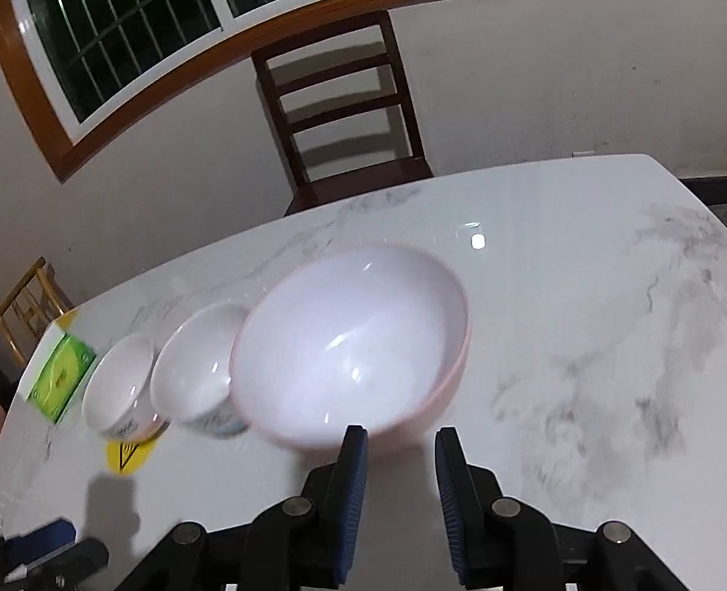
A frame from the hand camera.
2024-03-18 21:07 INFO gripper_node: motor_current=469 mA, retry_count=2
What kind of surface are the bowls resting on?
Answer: A white, marble-patterned tabletop
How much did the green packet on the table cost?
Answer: Can't tell from the photo
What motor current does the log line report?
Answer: The log line reports a motor current of 469 mA.
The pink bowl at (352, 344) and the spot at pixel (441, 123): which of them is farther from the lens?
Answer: the spot at pixel (441, 123)
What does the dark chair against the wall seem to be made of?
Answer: Wood
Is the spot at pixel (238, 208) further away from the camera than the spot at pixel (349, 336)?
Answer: yes
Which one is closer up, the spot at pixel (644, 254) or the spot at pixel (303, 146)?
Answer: the spot at pixel (644, 254)
